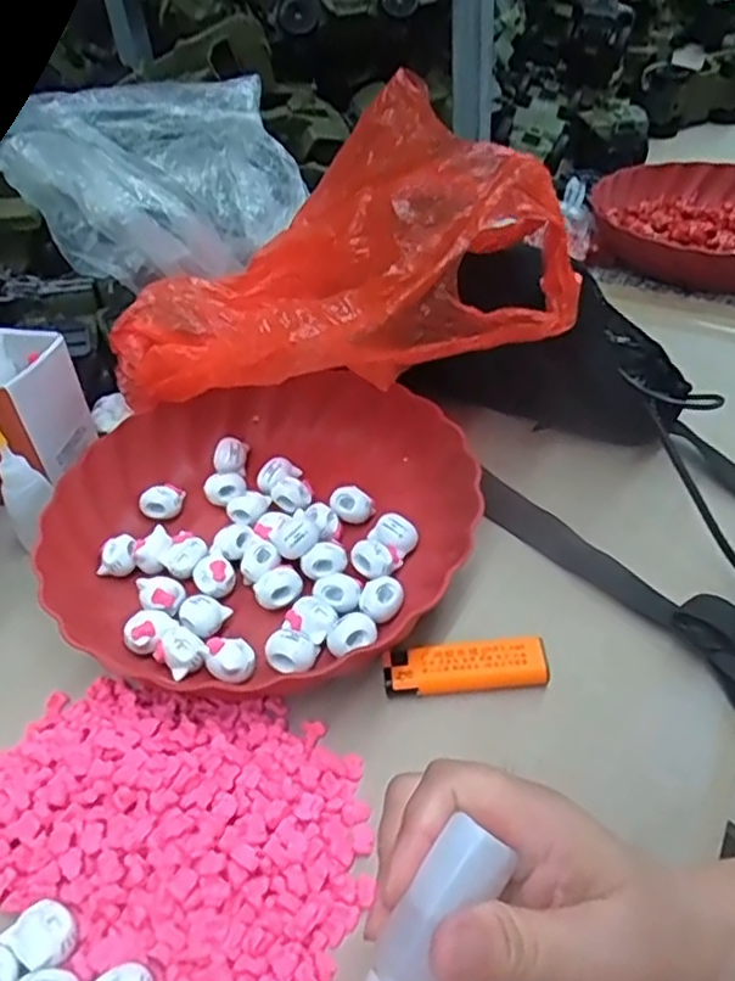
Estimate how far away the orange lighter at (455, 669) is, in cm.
36.5
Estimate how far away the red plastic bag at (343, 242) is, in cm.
44.7
